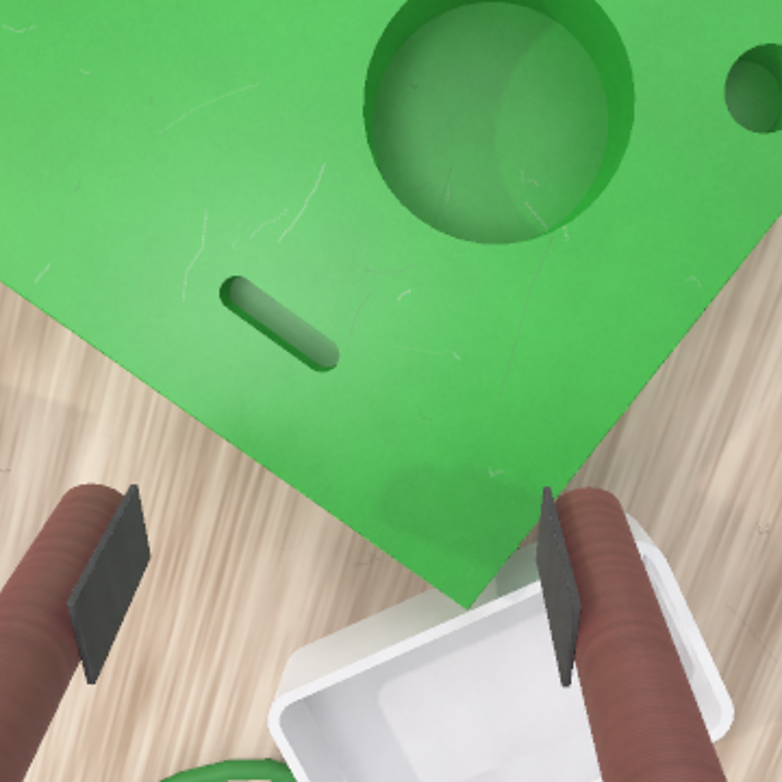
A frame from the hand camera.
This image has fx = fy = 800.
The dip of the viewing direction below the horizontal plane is 80 deg.
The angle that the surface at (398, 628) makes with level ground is 90 deg.
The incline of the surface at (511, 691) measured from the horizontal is 0 deg.
